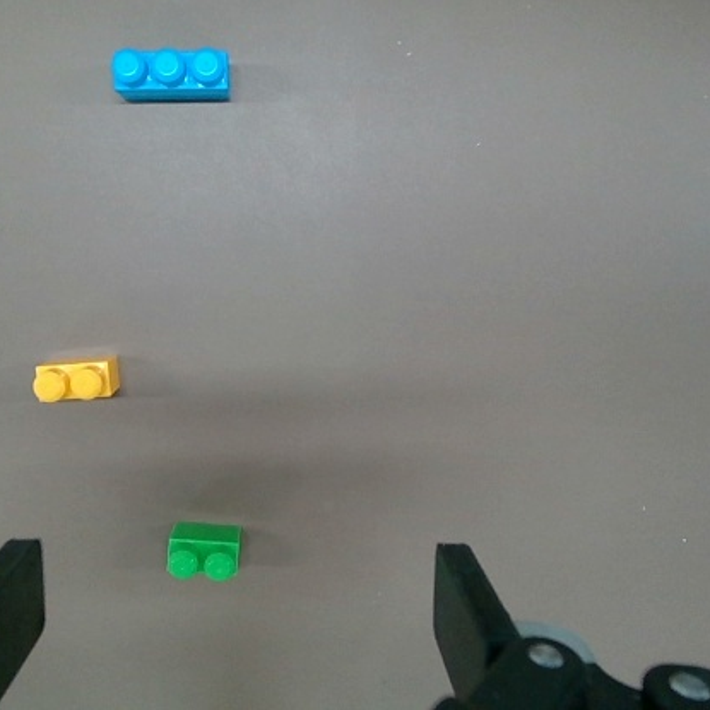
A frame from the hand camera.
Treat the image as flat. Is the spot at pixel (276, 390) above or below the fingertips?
above

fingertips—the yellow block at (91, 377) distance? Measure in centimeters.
~42.2 centimetres

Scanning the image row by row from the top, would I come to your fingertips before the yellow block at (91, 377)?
no

